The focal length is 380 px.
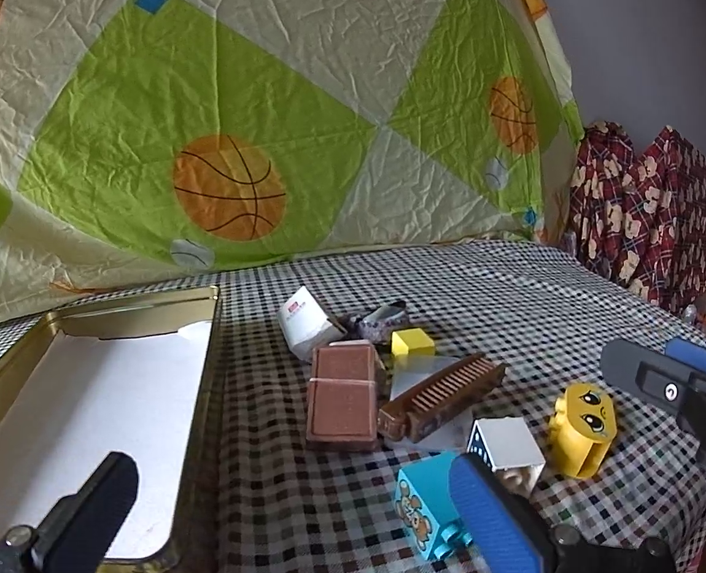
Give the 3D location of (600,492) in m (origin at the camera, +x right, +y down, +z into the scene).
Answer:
(0.157, 0.112, 0.166)

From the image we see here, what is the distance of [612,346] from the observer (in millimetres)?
124

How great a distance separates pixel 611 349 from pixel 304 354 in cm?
22.8

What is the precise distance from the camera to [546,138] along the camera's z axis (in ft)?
2.343

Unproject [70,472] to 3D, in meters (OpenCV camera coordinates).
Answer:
(-0.173, 0.110, 0.162)

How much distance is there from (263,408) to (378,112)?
1.563ft

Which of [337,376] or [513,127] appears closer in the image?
[337,376]

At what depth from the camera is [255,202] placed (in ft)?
1.661

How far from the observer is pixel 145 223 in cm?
45.6

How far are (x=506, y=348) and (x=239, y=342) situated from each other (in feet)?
0.835

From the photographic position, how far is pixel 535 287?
49.3 centimetres

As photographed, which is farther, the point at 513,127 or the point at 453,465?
the point at 513,127

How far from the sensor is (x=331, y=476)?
18.9 centimetres

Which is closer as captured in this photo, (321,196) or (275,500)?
(275,500)

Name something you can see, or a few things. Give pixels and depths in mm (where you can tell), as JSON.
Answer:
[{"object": "white card box", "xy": [306, 321], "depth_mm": 311}, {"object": "small yellow block", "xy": [413, 343], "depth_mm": 282}, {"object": "dark crumpled wrapper", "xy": [377, 318], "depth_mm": 312}, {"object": "brown comb", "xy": [444, 395], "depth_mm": 203}, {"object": "yellow sad-face brick", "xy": [579, 429], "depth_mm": 180}, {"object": "open gold tin", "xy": [211, 358]}]

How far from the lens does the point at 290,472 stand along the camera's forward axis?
0.615 ft

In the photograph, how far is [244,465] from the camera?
0.192m

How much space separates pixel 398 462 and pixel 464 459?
0.369ft
